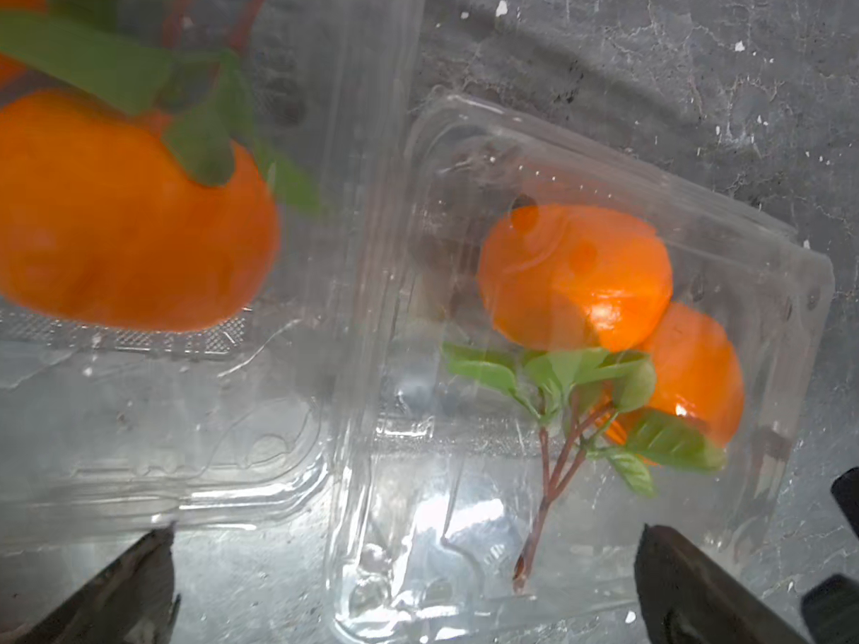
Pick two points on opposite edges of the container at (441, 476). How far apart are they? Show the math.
Actual size ≈ 21.9 cm
Opposite edges: (508, 626), (625, 156)
Apparent size = sqrt((625 - 508)^2 + (626 - 156)^2) = 484 px
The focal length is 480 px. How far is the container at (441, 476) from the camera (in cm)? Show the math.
Distance = focal length * actual size / apparent size = 480 * 21.9 / 484 = 21.7 cm
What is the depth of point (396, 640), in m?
0.210
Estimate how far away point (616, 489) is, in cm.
24.8
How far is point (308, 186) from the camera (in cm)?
16.4
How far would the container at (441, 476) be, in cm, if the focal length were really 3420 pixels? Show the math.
Distance = focal length * actual size / apparent size = 3420 * 21.9 / 484 = 154.7 cm
